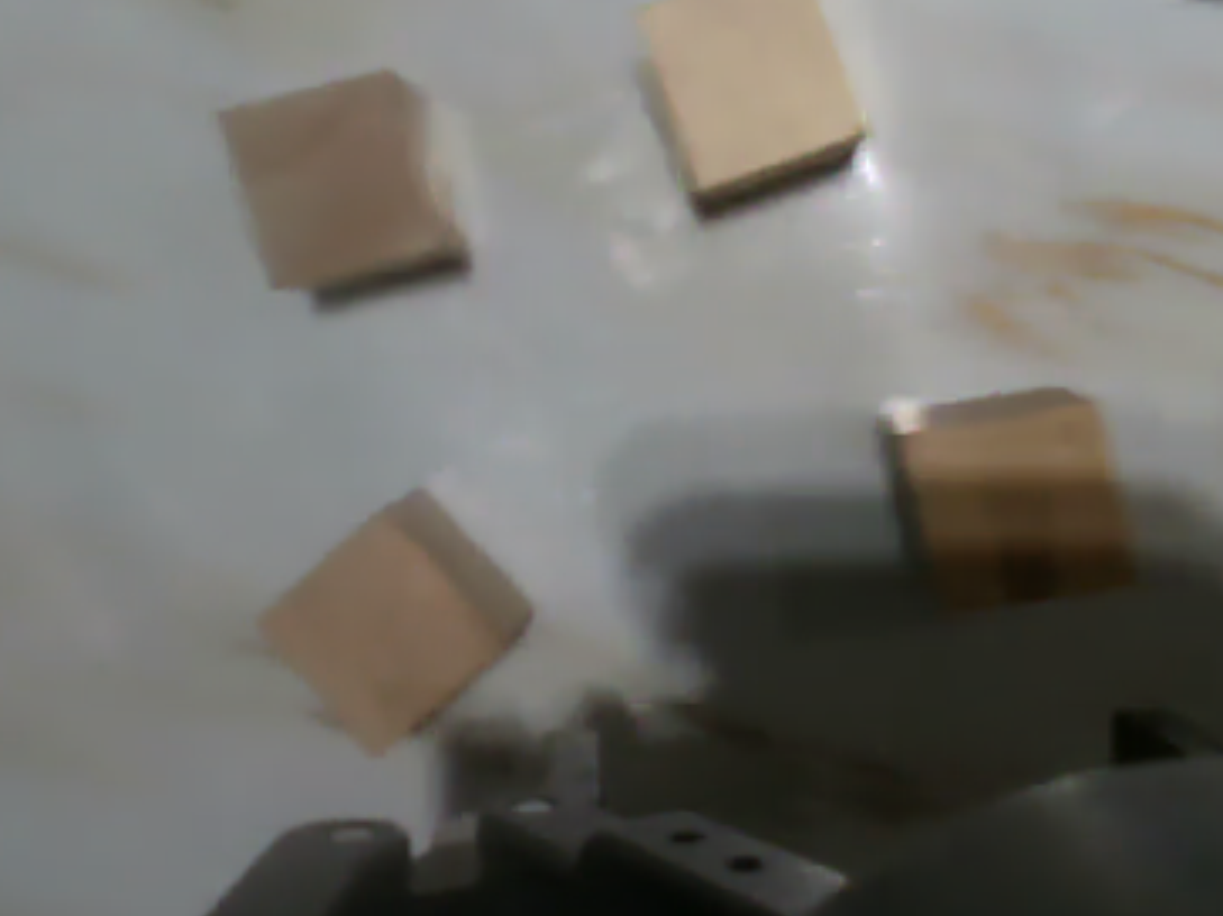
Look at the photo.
Do you know how wide the block at column 402, row 617 is? No need to be exact. Answer: That'd be about 4 cm.
Give me the depth of the block at column 402, row 617. No need to be exact. Answer: Approximately 24 cm.
